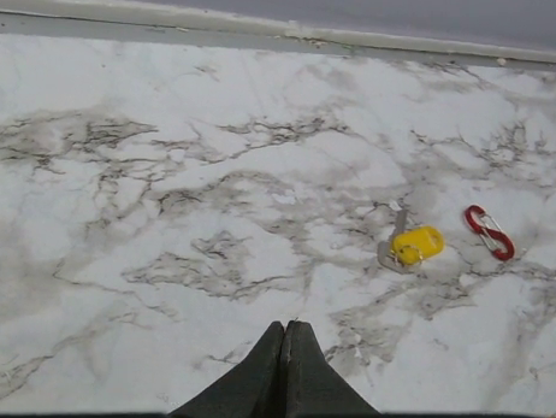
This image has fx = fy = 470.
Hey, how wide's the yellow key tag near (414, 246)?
0.021 m.
